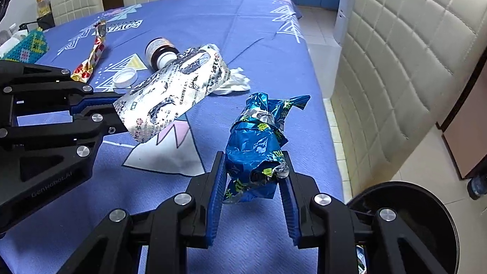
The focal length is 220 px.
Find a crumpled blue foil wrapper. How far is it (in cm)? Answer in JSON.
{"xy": [257, 146], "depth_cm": 10.6}
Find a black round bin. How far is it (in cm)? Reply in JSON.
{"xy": [409, 198], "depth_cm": 23.4}
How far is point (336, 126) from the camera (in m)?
0.631
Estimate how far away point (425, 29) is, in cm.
23.7
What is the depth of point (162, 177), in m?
0.182
